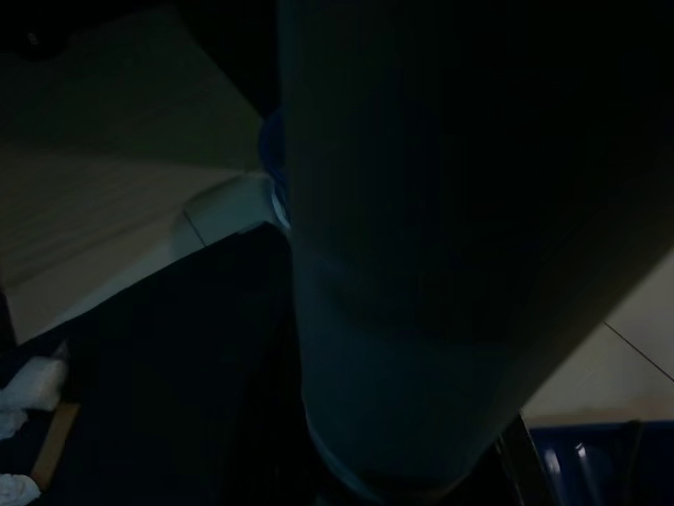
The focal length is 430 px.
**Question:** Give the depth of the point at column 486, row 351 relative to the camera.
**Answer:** Roughly 2.5 inches

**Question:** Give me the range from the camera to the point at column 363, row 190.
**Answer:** Roughly 2.4 inches

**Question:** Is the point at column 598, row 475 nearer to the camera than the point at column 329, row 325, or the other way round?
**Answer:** The point at column 329, row 325

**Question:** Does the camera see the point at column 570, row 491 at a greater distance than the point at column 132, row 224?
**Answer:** No

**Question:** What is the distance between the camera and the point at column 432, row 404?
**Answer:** Roughly 2.5 inches

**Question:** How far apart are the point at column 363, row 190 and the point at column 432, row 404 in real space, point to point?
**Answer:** Roughly 1.3 inches

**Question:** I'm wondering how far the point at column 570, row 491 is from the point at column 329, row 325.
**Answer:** Roughly 33.2 inches

